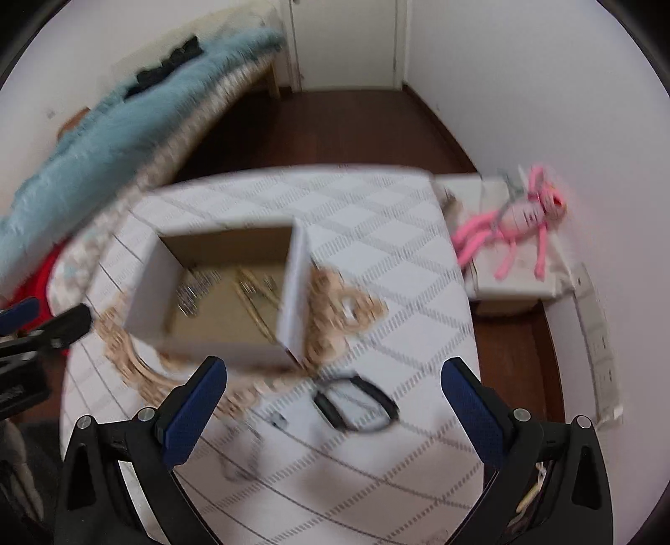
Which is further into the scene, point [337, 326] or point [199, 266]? Point [199, 266]
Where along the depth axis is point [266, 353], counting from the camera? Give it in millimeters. About 192 mm
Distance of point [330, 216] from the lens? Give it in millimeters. About 328 mm
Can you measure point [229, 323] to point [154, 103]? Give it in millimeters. About 661 mm
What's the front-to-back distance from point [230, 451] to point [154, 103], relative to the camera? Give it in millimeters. About 239 mm
